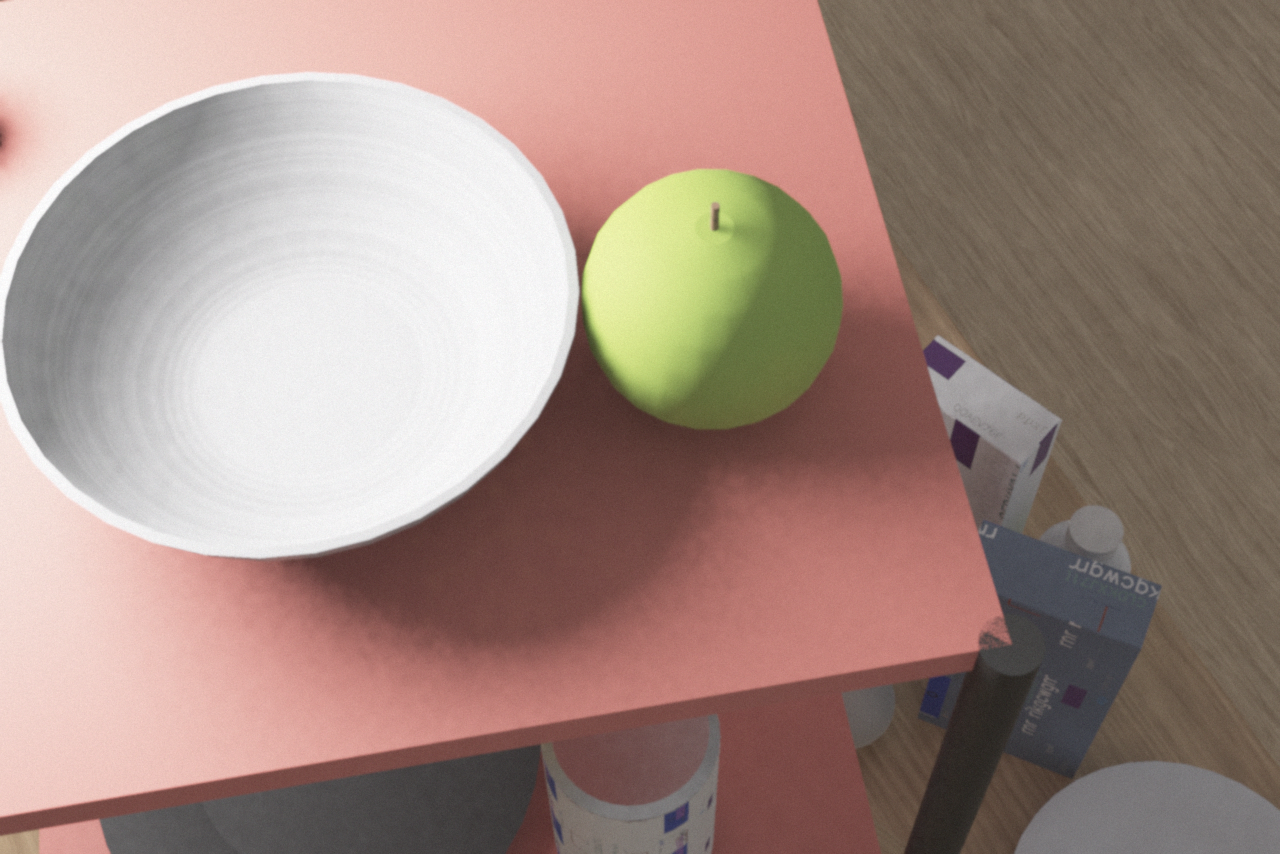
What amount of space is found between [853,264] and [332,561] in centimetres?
18.7

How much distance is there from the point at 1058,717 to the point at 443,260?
23.73 inches

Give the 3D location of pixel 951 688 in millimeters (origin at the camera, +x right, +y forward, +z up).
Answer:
(179, 1090, -151)

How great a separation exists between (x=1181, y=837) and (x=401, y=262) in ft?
2.31

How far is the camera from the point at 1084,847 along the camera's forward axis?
1.09 meters

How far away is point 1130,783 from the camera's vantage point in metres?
1.10

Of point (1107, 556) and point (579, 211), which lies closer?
point (579, 211)

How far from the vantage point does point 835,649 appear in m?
0.53

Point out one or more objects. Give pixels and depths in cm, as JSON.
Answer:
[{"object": "can", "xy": [636, 789], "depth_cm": 68.0}]

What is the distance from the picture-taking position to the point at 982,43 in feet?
7.39

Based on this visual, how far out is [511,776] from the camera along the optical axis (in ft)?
2.62

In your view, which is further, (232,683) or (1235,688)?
(1235,688)

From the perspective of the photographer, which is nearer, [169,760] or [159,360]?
[169,760]

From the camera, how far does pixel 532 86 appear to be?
2.081 feet

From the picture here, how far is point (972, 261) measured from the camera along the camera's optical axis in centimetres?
209.0

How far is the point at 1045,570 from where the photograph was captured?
0.98 m

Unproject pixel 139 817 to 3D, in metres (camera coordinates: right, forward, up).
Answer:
(-0.209, 0.791, -0.163)

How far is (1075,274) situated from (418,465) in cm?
163.2
